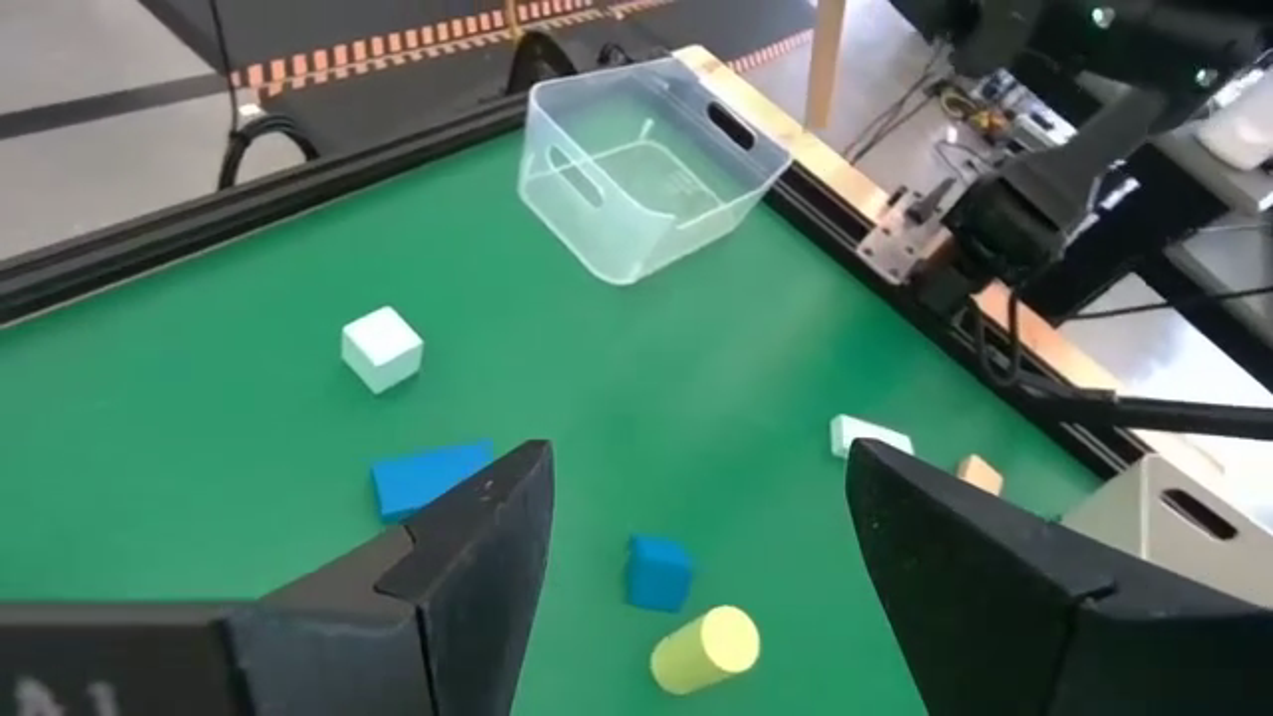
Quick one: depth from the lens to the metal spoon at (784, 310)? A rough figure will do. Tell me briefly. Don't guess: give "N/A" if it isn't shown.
N/A
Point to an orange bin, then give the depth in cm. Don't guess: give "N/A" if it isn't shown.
N/A
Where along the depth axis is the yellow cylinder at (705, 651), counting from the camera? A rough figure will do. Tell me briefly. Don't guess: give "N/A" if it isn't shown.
Roughly 29 cm from the viewpoint.
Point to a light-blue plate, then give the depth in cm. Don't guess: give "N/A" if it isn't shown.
N/A
